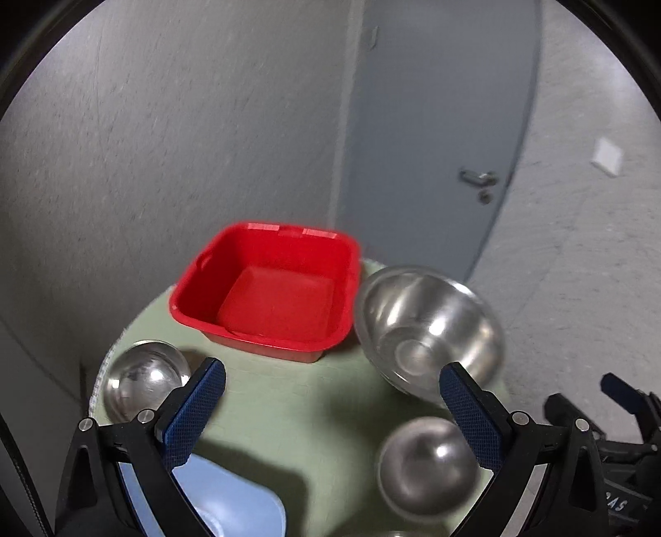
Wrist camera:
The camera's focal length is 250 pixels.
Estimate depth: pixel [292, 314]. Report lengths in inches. The z-distance from the camera to pixel [292, 314] is 19.5 inches.
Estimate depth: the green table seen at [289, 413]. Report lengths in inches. The z-distance from the camera to the green table seen at [289, 413] is 13.9 inches.
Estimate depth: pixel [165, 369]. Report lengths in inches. The z-distance from the camera to pixel [165, 369] is 13.7 inches.
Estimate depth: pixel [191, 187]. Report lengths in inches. The z-distance from the camera to pixel [191, 187] is 39.9 inches.
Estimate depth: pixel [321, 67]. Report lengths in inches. The z-distance from the camera to pixel [321, 67] is 37.7 inches.
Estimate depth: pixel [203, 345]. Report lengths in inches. The z-distance from the camera to pixel [203, 345] is 16.5 inches.
